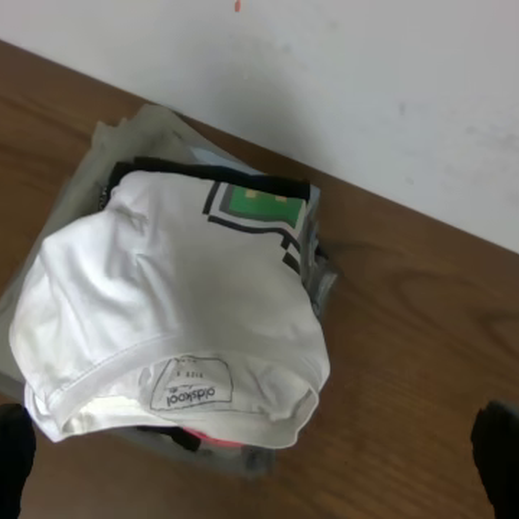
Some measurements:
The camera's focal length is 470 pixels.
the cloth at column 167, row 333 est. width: 22.1 centimetres.
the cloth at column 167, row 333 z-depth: 33.1 centimetres.
